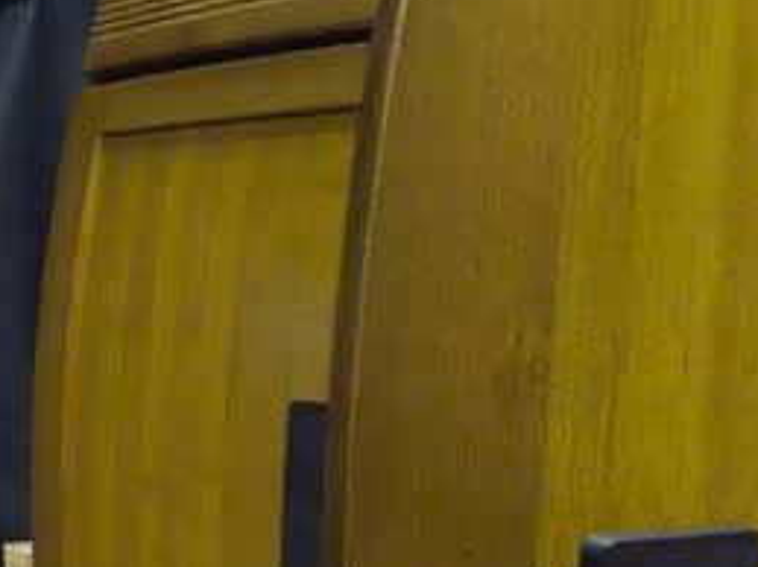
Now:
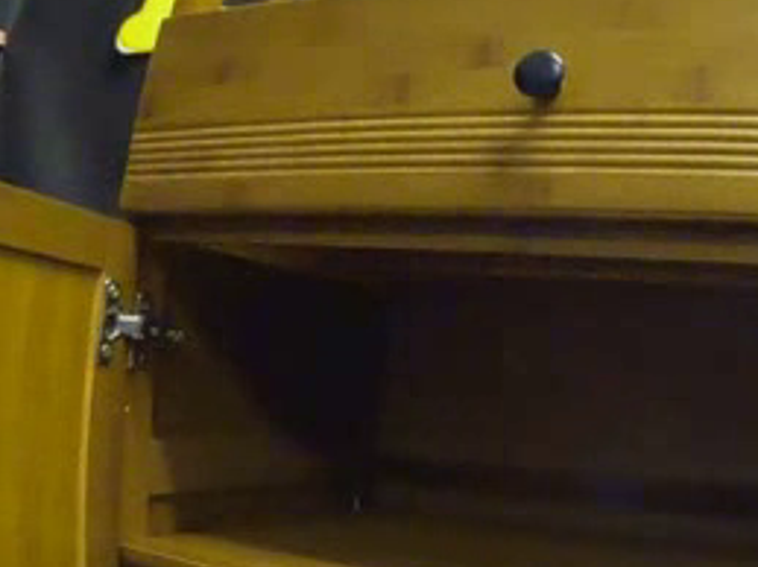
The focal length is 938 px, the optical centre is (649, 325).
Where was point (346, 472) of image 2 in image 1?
hidden
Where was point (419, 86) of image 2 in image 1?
out of view
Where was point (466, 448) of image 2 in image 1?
hidden
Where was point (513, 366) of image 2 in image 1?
hidden
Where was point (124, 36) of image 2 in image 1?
out of view
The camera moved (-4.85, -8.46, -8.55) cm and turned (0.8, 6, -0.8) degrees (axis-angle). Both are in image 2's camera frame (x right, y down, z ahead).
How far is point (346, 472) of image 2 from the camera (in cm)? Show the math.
In image 1: hidden, so can't triangulate
Depth ≈ 79.2 cm
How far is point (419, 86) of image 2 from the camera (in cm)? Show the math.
In image 1: out of view, so can't triangulate
Depth ≈ 47.9 cm
